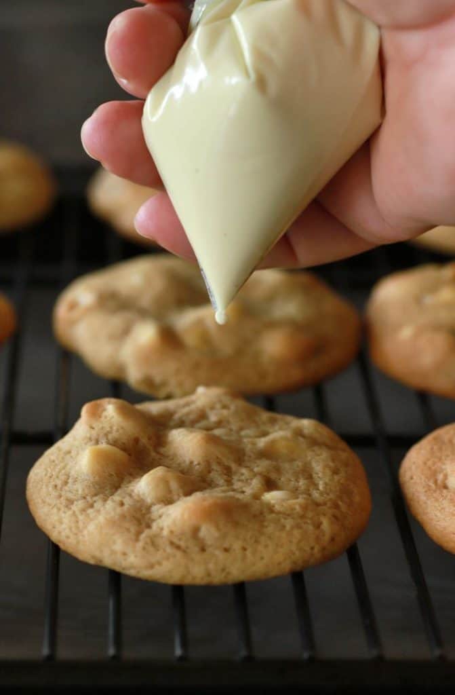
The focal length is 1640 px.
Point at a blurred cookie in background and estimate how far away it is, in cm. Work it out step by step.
Location: (188, 337)
Edges: (54, 318), (359, 339)
Size in pixels = √((359 - 54)² + (339 - 318)²) = 306 px
Actual size ≈ 7.7 cm
Distance = focal length · actual size / size in pixels = 1640 · 7.7 / 306 = 41.3 cm
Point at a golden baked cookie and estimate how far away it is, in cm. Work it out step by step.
Location: (199, 491)
Edges: (27, 482), (369, 496)
Size in pixels = √((369 - 27)² + (496 - 482)²) = 342 px
Actual size ≈ 7.0 cm
Distance = focal length · actual size / size in pixels = 1640 · 7.0 / 342 = 33.6 cm
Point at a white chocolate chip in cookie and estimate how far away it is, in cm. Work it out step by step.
Location: (201, 446)
Edges: (167, 439), (240, 455)
Size in pixels = √((240 - 167)² + (455 - 439)²) = 75 px
Actual size ≈ 1.6 cm
Distance = focal length · actual size / size in pixels = 1640 · 1.6 / 75 = 35.0 cm
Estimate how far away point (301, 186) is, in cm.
32.8
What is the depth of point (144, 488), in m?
0.33
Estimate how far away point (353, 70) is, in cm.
32.3
